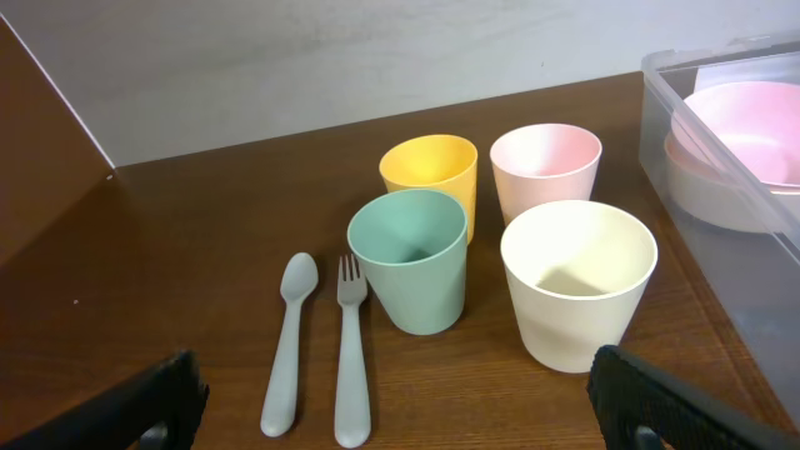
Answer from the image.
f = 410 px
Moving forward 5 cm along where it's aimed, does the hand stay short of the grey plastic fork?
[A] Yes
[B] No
A
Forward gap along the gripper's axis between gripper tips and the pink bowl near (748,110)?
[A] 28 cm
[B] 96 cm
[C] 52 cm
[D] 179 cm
A
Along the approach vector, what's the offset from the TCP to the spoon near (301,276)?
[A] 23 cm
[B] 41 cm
A
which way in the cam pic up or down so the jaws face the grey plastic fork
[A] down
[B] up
A
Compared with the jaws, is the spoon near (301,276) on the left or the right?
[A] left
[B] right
A
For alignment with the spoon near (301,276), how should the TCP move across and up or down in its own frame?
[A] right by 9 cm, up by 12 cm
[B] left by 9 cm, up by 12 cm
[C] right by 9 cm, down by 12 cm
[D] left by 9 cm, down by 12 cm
D
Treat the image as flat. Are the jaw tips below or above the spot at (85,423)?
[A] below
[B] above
B
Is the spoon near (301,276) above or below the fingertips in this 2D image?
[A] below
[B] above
B
